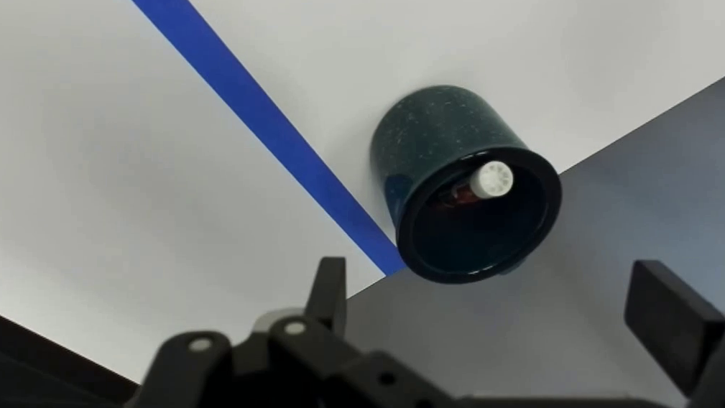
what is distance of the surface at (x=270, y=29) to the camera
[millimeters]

304 millimeters.

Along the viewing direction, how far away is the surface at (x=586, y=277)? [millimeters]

942 millimeters.

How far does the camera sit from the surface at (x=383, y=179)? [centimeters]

33.4 centimeters.

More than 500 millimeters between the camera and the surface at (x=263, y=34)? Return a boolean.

False

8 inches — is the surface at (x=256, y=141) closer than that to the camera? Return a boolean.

False

